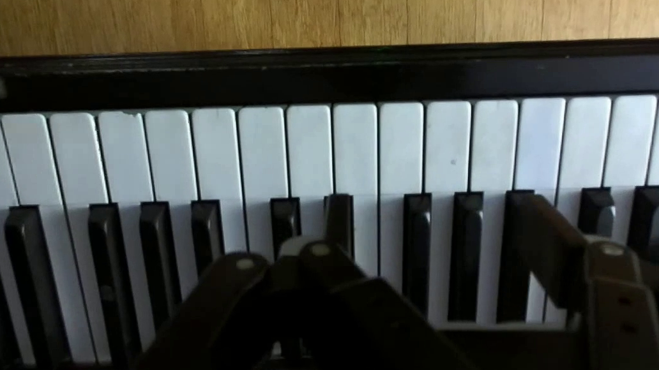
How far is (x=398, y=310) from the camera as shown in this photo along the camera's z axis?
0.09 m

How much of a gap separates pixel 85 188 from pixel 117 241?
3.2 centimetres

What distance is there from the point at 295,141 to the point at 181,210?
0.07 meters

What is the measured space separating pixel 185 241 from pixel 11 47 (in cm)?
94.2

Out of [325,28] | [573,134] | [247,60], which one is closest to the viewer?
[573,134]

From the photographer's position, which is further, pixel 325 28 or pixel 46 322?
pixel 325 28

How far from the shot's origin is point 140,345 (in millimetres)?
271

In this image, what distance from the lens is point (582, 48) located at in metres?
0.25

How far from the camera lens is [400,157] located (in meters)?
0.24

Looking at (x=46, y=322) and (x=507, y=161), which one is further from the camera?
(x=46, y=322)

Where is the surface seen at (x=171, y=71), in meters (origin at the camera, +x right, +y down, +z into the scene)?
(-0.083, -0.060, 0.248)

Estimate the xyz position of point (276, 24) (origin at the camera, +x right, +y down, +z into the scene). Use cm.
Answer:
(-10.4, -31.8, 92.0)

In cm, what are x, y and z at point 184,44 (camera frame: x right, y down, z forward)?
(-28.8, -28.0, 93.6)

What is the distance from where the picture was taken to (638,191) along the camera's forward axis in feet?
0.79

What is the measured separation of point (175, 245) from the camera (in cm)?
25.6

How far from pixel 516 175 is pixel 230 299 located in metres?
0.18

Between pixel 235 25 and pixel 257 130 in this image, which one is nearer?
pixel 257 130

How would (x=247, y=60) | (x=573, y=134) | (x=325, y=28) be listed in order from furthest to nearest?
(x=325, y=28) → (x=247, y=60) → (x=573, y=134)

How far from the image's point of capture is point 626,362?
7.5 centimetres

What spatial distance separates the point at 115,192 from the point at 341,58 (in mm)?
139

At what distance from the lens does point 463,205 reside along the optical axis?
0.24 metres

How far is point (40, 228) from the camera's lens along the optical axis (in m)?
0.25

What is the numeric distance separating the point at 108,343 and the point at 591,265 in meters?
0.25
